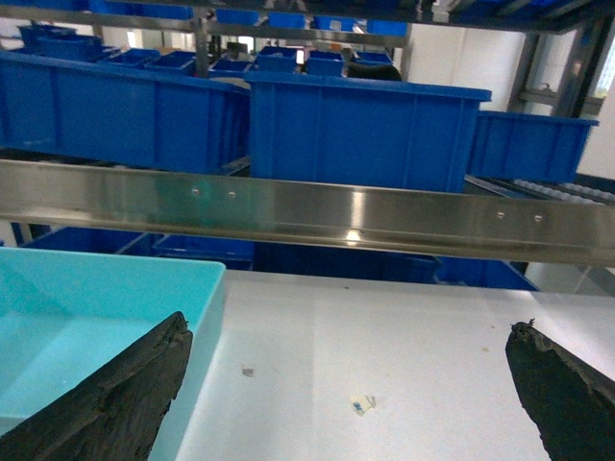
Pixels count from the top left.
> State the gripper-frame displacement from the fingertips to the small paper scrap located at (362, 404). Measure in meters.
0.042 right / 0.313 down / 0.207 forward
